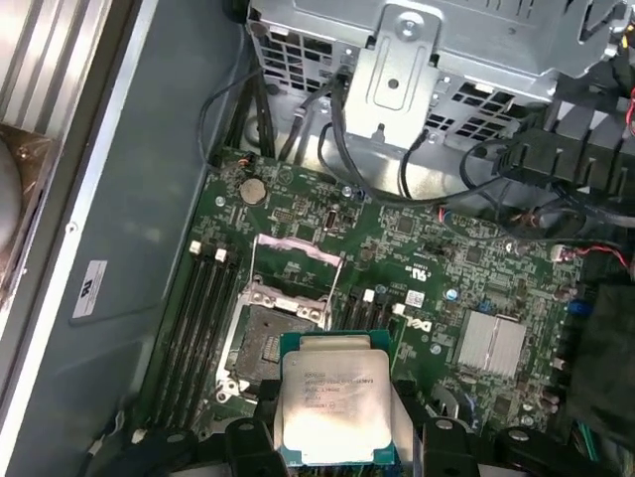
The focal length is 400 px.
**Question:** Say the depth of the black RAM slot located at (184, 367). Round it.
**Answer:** 31 centimeters

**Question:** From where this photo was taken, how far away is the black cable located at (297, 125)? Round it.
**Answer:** 33 centimeters

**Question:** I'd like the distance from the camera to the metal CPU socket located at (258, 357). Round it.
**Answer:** 30 centimeters

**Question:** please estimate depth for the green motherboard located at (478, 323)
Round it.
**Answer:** 30 centimeters

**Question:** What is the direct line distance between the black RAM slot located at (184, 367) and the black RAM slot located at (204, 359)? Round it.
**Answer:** 2 centimeters

